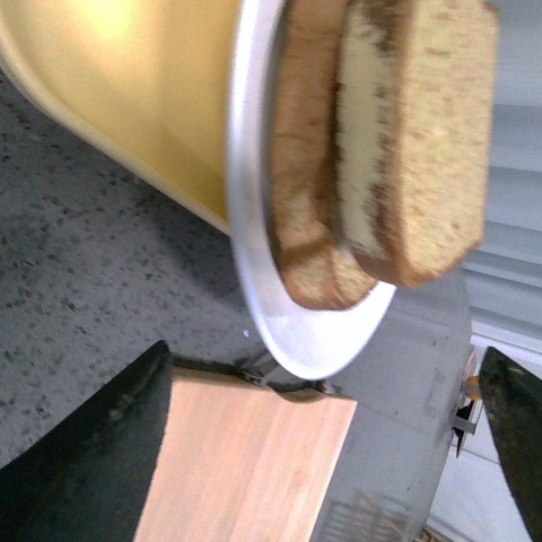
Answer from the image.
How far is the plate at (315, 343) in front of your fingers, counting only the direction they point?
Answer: 8.1 cm
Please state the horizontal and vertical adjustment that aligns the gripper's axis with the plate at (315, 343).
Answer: right 0.7 cm, then down 5.6 cm
